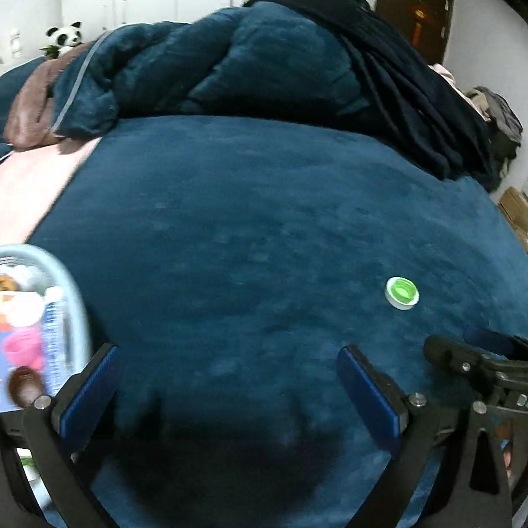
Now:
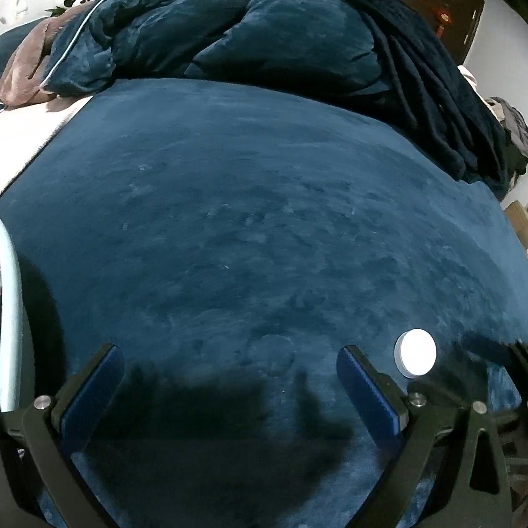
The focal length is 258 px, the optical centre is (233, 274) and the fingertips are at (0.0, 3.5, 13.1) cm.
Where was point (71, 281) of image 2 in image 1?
[114, 302]
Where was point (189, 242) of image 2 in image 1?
[208, 266]
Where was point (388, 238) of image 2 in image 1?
[373, 245]
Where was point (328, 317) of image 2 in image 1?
[323, 315]
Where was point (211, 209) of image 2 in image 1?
[223, 237]
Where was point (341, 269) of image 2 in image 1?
[332, 276]
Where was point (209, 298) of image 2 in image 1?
[228, 307]
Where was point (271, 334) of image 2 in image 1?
[278, 336]
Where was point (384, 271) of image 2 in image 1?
[371, 274]
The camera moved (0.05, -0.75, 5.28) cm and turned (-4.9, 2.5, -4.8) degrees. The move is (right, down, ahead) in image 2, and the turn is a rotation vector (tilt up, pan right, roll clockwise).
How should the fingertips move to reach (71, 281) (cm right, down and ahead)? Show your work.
In image 1: (114, 302)
Lens distortion: too large to triangulate
Depth ~ 18.1 cm
Right of the camera ~ -13.3 cm
Down from the camera ~ 0.6 cm
Offset = (right, down, depth) - fingertips = (-13.3, 0.6, 18.1) - (0.0, 3.5, 13.1) = (-13.3, -2.9, 5.0) cm
Is that point where the fingertips would close? no
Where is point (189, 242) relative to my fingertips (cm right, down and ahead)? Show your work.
In image 1: (208, 266)
Lens distortion: small
Without the rotation = (208, 266) rotated by (4.9, -2.5, 4.8) degrees = (198, 241)
Shift in x = 198 - 189 = 9 px, too small to triangulate
Depth ~ 21.3 cm
Right of the camera = (x - centre x) * depth / focal length = (189 - 233) * 21.3 / 258 = -3.6 cm
Down from the camera = (y - centre y) * depth / focal length = (242 - 274) * 21.3 / 258 = -2.6 cm
Offset = (right, down, depth) - fingertips = (-3.6, -2.6, 21.3) - (0.0, 3.5, 13.1) = (-3.6, -6.1, 8.2) cm
Is that point where the fingertips would close? no
